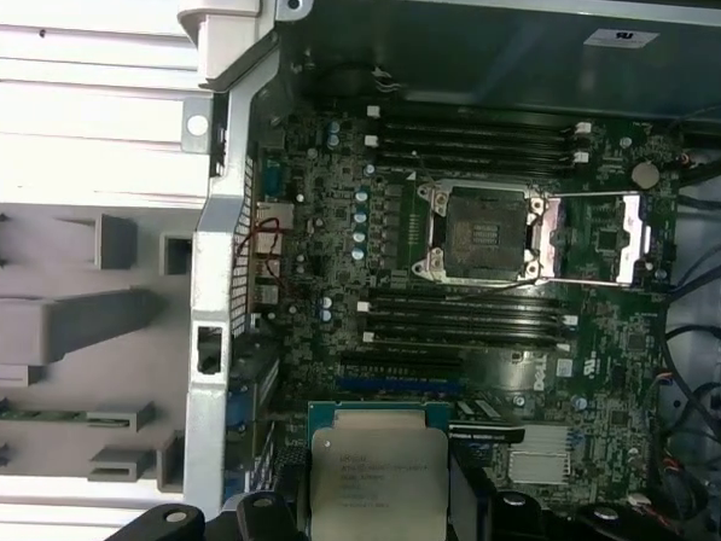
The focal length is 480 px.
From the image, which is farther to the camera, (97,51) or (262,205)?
(97,51)

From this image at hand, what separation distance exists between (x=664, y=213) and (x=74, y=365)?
1.508 feet

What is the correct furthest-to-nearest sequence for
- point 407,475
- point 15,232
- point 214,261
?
point 15,232, point 214,261, point 407,475

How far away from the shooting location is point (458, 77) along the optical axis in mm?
306

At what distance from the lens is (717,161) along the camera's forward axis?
0.369 meters

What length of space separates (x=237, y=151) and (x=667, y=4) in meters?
0.194

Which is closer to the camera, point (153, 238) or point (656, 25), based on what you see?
point (656, 25)

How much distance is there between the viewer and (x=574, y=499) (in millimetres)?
362

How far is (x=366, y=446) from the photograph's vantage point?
14.3 centimetres

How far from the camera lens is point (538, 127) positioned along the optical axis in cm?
35.2

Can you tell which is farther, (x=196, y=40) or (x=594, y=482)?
(x=594, y=482)

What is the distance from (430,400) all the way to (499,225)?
13.7 centimetres

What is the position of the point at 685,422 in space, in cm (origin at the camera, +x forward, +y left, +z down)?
(36.3, -24.8, 11.6)

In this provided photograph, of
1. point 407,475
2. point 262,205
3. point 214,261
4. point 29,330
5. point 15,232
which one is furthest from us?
point 15,232

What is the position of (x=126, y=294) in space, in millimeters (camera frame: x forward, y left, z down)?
(326, 162, 16)

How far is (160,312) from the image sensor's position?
0.356 metres

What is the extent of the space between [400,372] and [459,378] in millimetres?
45

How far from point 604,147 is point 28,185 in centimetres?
43.4

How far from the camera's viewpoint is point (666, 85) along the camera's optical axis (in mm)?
295

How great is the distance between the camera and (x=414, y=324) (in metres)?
0.352

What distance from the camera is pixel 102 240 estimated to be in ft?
1.044

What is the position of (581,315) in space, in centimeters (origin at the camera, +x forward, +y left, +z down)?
(35.9, -16.6, 3.4)

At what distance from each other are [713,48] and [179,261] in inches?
13.35
